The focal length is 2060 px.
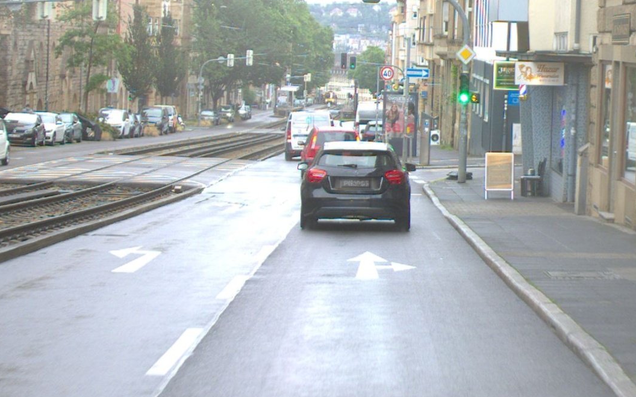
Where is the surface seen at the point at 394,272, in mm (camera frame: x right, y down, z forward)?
(820, 786, 22192)

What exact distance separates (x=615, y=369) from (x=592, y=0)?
31.6 meters

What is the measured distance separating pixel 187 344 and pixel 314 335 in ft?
3.80

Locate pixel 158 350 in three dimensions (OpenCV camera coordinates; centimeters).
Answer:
(-108, 103, 1406)

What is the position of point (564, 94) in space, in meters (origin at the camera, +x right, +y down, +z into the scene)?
(5.78, -2.43, 48.12)

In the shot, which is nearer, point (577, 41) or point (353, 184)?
point (353, 184)

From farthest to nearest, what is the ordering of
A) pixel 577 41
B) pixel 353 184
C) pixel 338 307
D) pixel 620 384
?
pixel 577 41
pixel 353 184
pixel 338 307
pixel 620 384

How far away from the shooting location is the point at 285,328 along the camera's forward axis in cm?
1572

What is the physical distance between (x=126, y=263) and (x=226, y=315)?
6.11m

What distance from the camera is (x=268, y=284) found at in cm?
2046

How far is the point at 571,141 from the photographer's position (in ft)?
158

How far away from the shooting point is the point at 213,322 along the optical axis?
16.2m

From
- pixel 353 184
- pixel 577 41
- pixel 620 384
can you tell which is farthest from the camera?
pixel 577 41

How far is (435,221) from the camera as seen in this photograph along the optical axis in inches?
1268

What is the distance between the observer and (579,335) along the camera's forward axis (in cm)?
1537

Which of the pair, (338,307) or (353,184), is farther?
(353,184)

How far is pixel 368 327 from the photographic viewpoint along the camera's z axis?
1576 cm

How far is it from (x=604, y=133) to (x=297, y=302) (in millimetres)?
26918

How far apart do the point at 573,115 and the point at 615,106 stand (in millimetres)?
10340

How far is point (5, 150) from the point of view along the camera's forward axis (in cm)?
6165

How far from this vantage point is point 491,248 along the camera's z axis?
86.7 ft

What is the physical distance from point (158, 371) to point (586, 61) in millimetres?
32191
